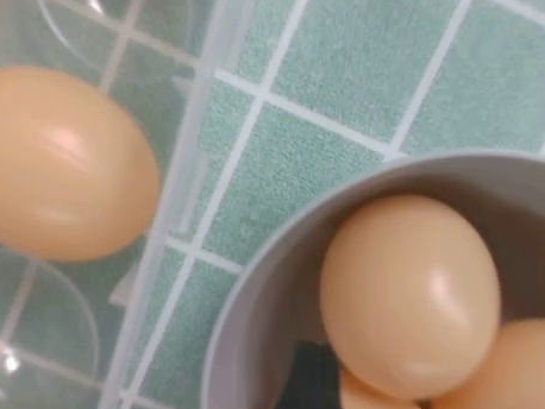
Depth reading at the spot at pixel column 60, row 371?
A. 76 cm
B. 32 cm
C. 21 cm
D. 49 cm
Answer: C.
distance from camera to the spot at pixel column 276, row 237?
A. 15 cm
B. 11 cm
Answer: A.
Estimate the camera's range to the spot at pixel column 273, row 284.
A. 19 cm
B. 95 cm
C. 56 cm
D. 33 cm
Answer: A.
Hey, which is nearer the camera, the spot at pixel column 411, row 297 or the spot at pixel column 70, row 63?
A. the spot at pixel column 411, row 297
B. the spot at pixel column 70, row 63
Answer: A.
